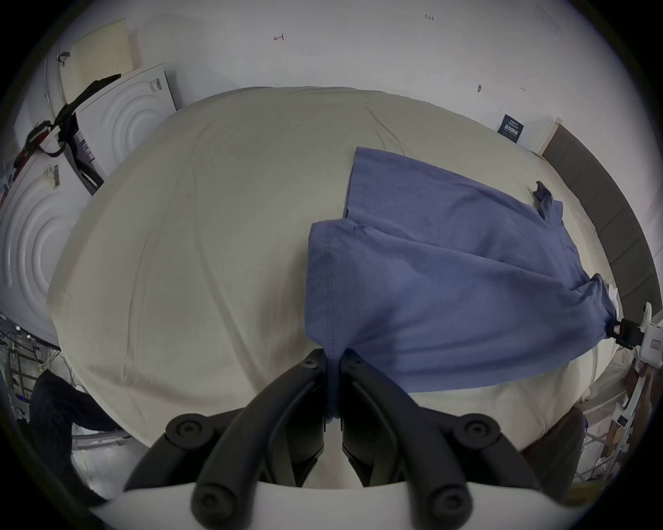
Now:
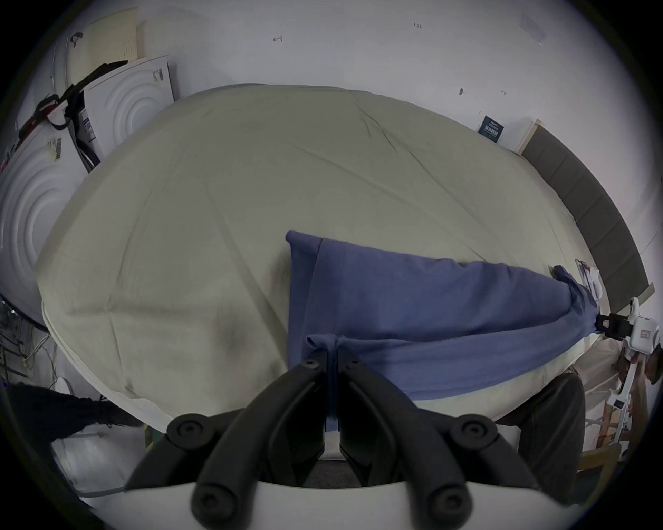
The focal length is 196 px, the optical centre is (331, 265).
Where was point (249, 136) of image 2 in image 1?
[247, 166]
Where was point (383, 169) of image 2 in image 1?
[402, 211]
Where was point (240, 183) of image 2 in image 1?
[237, 243]
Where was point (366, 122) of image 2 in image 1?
[382, 136]
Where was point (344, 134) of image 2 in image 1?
[357, 158]
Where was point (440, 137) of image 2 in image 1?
[463, 148]
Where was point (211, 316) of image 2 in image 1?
[225, 408]
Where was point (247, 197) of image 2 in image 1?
[245, 266]
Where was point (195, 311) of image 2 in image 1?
[208, 400]
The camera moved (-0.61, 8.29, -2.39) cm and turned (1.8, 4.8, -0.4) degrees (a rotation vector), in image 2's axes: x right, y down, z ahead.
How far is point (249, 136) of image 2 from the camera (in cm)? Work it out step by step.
Same point in image 1: (247, 166)
Lens distortion: too large to triangulate
Depth by eye ≈ 28.1 cm
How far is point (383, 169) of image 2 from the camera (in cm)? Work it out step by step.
Same point in image 1: (402, 211)
Lens distortion: too large to triangulate
Depth by eye ≈ 26.2 cm
